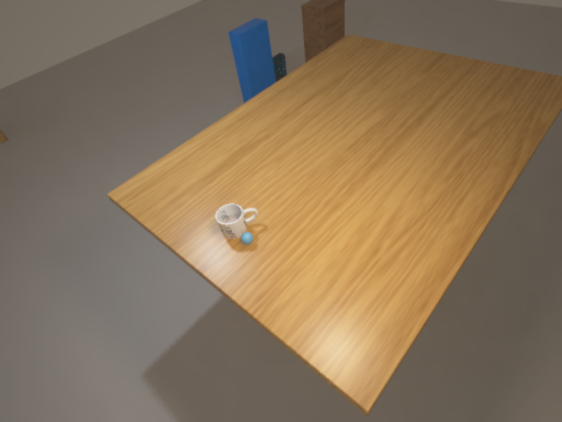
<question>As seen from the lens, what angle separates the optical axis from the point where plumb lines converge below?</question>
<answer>Roughly 43°</answer>
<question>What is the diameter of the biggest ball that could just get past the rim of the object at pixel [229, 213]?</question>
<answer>Roughly 67 mm</answer>
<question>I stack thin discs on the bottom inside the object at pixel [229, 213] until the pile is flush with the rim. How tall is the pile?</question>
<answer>Roughly 54 mm</answer>
